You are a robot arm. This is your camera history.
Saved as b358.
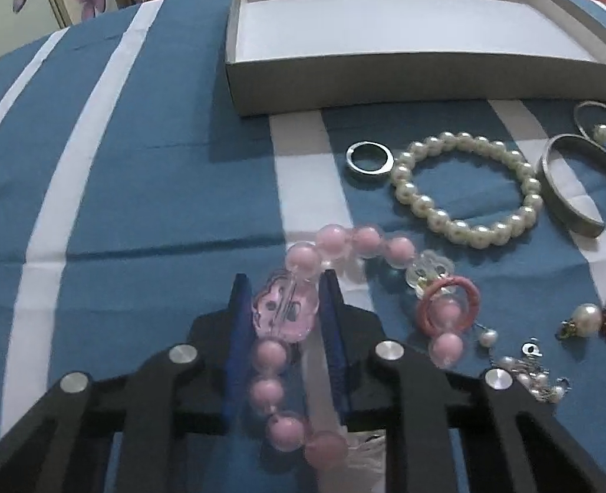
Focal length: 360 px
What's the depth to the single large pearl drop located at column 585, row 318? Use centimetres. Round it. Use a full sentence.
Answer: The single large pearl drop located at column 585, row 318 has a depth from the camera of 11 cm.
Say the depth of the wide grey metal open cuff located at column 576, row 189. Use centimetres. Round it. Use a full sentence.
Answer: The wide grey metal open cuff located at column 576, row 189 is at a depth of 15 cm.
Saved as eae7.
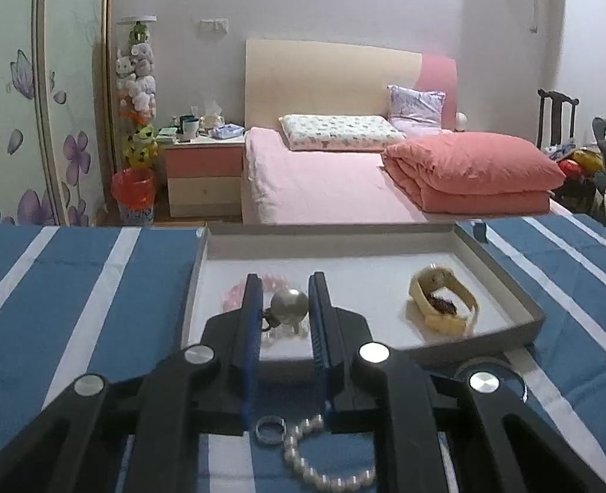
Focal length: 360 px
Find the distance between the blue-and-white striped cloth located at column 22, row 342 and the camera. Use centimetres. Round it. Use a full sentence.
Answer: Seen from the camera, the blue-and-white striped cloth located at column 22, row 342 lies at a depth of 25 cm.
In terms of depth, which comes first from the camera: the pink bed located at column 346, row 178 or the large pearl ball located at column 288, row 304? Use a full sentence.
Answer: Between the pink bed located at column 346, row 178 and the large pearl ball located at column 288, row 304, the one that comes first in depth is the large pearl ball.
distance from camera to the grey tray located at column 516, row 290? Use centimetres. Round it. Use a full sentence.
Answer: The grey tray located at column 516, row 290 appears at a camera distance of 33 cm.
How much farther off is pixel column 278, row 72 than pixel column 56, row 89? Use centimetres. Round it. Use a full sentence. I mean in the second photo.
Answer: Depth-wise, pixel column 278, row 72 exceeds pixel column 56, row 89 by 78 cm.
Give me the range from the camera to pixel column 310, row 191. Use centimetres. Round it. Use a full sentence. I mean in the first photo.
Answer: The depth of pixel column 310, row 191 is 16 cm.
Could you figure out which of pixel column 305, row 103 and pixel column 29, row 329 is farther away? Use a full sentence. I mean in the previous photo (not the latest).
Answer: Of the two, pixel column 305, row 103 and pixel column 29, row 329, the farther is pixel column 305, row 103.
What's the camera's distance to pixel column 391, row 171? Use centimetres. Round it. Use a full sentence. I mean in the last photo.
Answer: The scene depth at pixel column 391, row 171 is 157 cm.
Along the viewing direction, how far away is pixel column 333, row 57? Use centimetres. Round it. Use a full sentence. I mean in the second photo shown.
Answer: From the lens, pixel column 333, row 57 is about 200 cm away.
